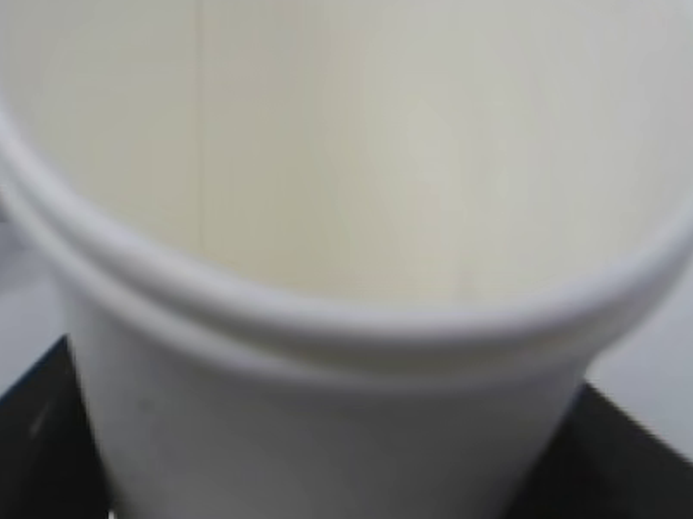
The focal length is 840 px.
Straight-line distance, the surface at (454, 133) to the surface at (26, 502): 0.07 meters.
Between the surface at (545, 150) and the surface at (26, 502), the object deeper in the scene is the surface at (545, 150).
From the lens, the surface at (418, 99) is about 0.11 meters away.
For the surface at (454, 133) versus the surface at (662, 481), closer to the camera is the surface at (662, 481).
From the lens, the surface at (268, 456) is about 0.07 meters away.
distance from the surface at (662, 481) to the surface at (545, 150) is roughly 0.04 meters
From the surface at (268, 456) to the surface at (428, 56) it is 0.06 meters.
